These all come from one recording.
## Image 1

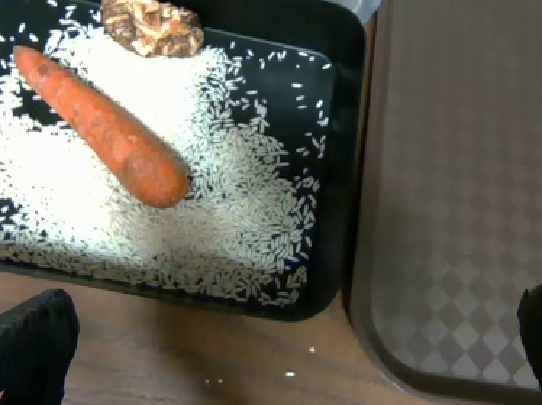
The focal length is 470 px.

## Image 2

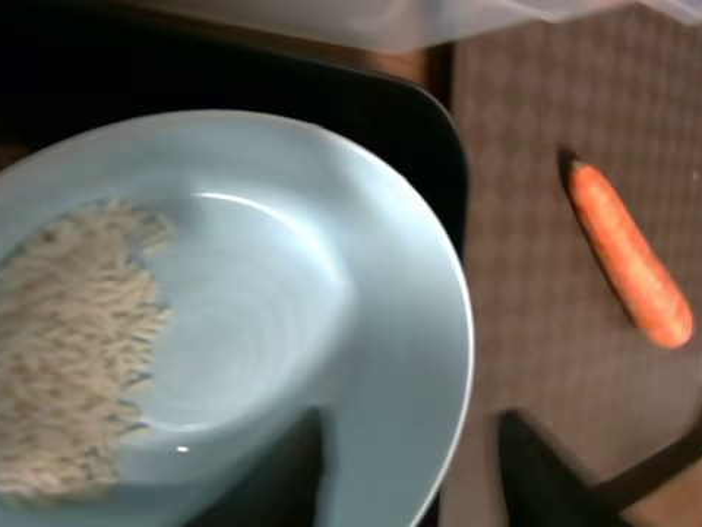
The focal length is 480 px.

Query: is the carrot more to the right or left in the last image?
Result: Right.
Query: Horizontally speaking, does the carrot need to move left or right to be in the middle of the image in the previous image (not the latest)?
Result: Right.
